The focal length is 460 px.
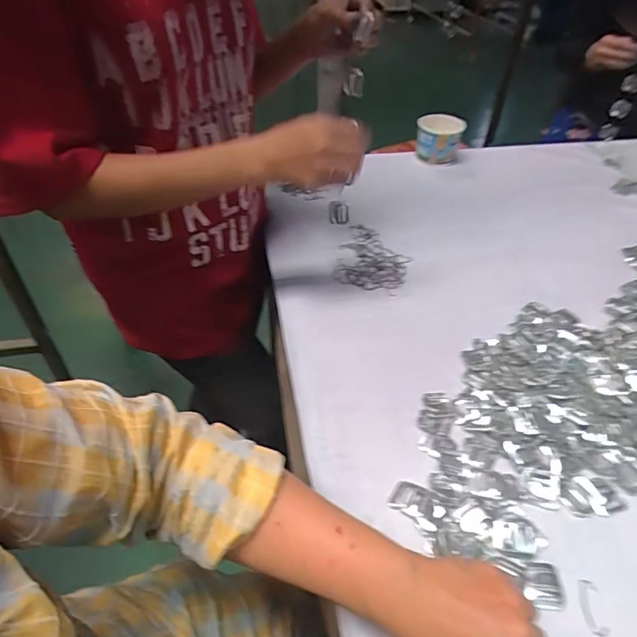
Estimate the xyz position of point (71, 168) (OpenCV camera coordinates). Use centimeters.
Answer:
(-24.4, -14.8, 45.5)

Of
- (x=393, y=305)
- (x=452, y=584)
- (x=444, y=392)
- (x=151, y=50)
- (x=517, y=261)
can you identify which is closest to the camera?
(x=452, y=584)

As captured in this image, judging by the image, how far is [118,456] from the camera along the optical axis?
0.29m

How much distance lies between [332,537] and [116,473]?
0.491ft

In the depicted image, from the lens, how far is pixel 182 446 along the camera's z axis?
322 mm

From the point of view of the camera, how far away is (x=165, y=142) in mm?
517

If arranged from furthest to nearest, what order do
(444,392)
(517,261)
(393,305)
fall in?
(517,261) > (393,305) > (444,392)

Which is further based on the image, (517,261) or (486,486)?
(517,261)

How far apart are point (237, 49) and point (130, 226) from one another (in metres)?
0.25

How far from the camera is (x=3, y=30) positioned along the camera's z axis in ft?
1.33

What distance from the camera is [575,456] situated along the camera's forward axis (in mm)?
479

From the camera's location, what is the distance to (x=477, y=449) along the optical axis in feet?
1.59

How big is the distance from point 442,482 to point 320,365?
188 millimetres

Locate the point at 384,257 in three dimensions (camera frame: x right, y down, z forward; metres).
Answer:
(0.102, -0.096, 0.719)

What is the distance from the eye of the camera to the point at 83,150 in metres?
0.46

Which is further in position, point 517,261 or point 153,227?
point 517,261

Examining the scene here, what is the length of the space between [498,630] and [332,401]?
0.898 feet

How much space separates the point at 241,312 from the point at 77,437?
1.490ft

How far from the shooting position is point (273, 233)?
29.03 inches

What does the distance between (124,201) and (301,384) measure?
278mm

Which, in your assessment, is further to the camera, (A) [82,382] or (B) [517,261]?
(B) [517,261]

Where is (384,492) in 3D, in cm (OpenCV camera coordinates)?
(6.4, 16.9, 44.8)

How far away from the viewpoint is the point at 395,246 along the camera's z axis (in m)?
0.74
